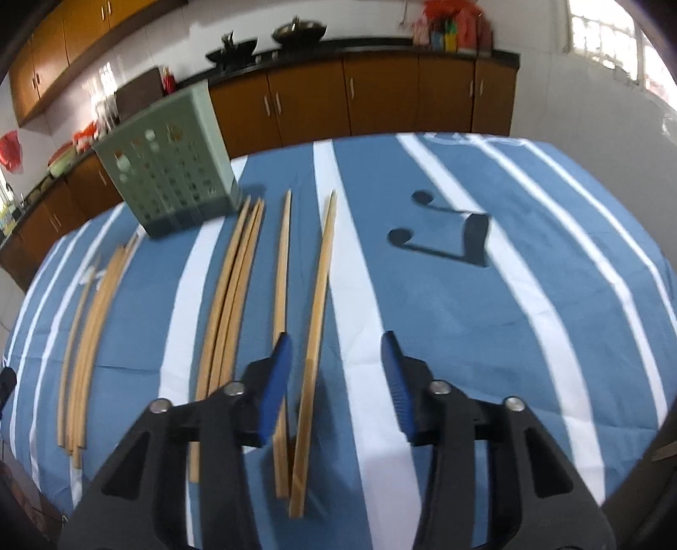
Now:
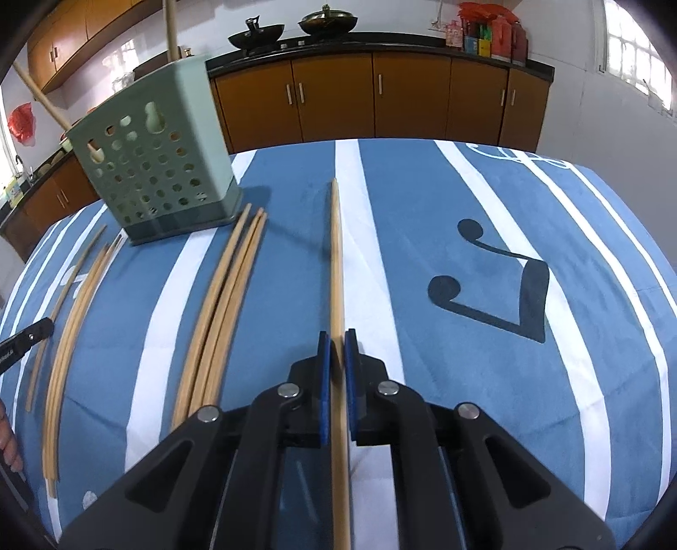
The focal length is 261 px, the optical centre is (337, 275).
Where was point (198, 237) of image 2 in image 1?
[209, 226]
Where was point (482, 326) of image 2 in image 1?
[431, 258]
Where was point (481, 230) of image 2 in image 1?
[432, 197]
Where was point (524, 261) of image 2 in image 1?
[467, 215]
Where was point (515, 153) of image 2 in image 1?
[470, 138]
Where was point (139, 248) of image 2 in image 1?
[157, 241]
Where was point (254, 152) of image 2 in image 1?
[246, 158]
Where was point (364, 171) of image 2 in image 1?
[337, 165]
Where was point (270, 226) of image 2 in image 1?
[267, 211]
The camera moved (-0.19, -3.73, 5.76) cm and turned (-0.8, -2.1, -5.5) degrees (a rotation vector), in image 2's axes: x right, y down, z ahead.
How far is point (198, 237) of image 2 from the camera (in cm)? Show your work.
In image 1: (209, 226)
Lens distortion: too large to triangulate
Depth ≈ 19.9 cm
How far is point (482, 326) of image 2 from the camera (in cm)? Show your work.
In image 1: (431, 258)
Lens distortion: too large to triangulate
Depth ≈ 12.9 cm
